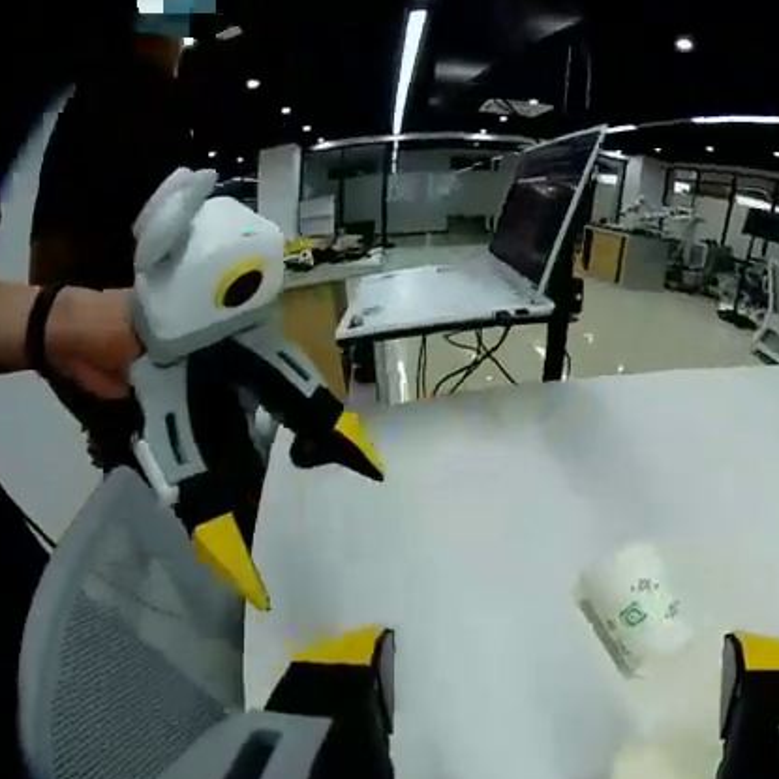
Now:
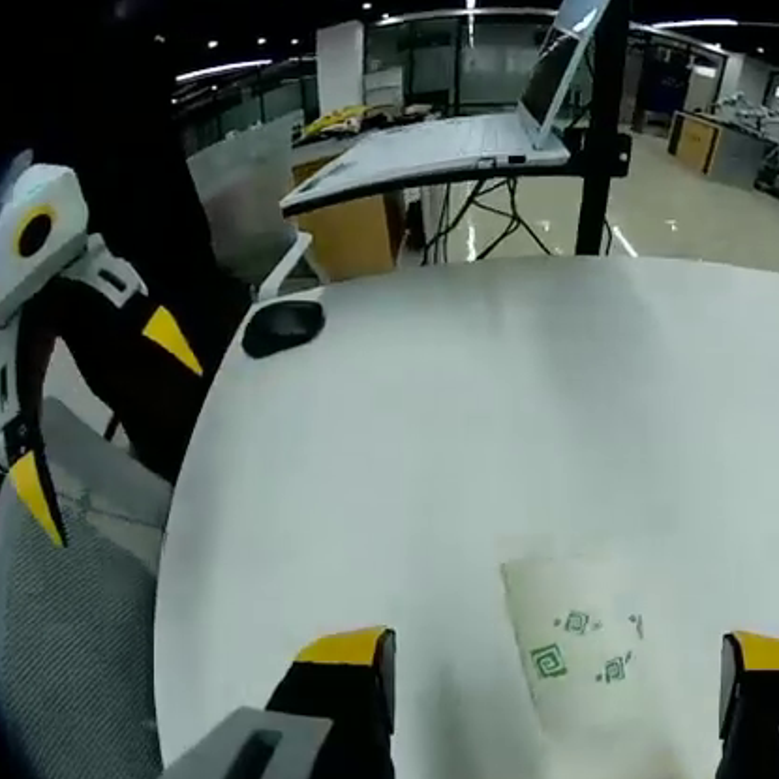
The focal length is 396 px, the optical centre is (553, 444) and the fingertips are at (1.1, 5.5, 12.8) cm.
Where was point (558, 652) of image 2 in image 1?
[638, 605]
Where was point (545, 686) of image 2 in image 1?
[633, 632]
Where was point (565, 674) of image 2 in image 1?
[646, 620]
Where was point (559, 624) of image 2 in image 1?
[634, 589]
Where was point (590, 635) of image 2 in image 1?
[654, 592]
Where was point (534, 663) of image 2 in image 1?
[622, 620]
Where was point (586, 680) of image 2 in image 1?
[658, 620]
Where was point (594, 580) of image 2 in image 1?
[647, 562]
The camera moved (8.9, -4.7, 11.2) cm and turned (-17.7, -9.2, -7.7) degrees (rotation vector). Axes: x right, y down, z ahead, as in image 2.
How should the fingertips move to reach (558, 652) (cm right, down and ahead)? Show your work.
Match in image 1: (638, 605)
Lens distortion: significant, but it mostly cancels in the depth
With the camera's turn undone = (638, 605) rotated by (17.7, 9.2, 7.7) degrees = (684, 492)
Parallax in y = 492 - 652 = -160 px
Pixels from centre = 492 - 444 = 48 px
Depth = (focal length · move down - pixels from centre · move ahead) / parallax = (396 · (-4.7) - 48 · 11.2) / (-160) = (-1861.2 - 537.6) / (-160) = -2398.8 / (-160) = 15.0 cm
Right of the camera ≈ 0.2 cm
Down from the camera ≈ 8.7 cm
Offset = (right, down, depth) - fingertips = (0.2, 8.7, 15.0) - (1.1, 5.5, 12.8) = (-0.9, 3.2, 2.2) cm
Would closing now pinch that exact spot? no
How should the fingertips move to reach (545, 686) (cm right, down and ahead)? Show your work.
Match in image 1: (633, 632)
Lens distortion: significant, but it mostly cancels in the depth
With the camera's turn undone = (633, 632) rotated by (17.7, 9.2, 7.7) degrees = (674, 514)
Parallax in y = 514 - 686 = -172 px
Pixels from centre = 514 - 444 = 70 px
Depth = (focal length · move down - pixels from centre · move ahead) / parallax = (396 · (-4.7) - 70 · 11.2) / (-172) = (-1861.2 - 784) / (-172) = -2645.2 / (-172) = 15.4 cm
Right of the camera ≈ -0.4 cm
Down from the camera ≈ 10.9 cm
Offset = (right, down, depth) - fingertips = (-0.4, 10.9, 15.4) - (1.1, 5.5, 12.8) = (-1.5, 5.4, 2.6) cm
Would closing now pinch that exact spot? no
